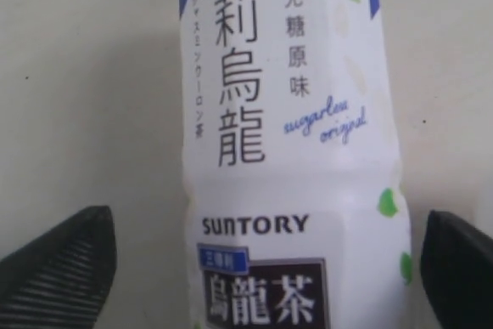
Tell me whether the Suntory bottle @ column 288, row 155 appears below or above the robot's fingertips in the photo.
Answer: Above.
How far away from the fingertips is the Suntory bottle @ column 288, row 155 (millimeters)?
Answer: Around 34mm.
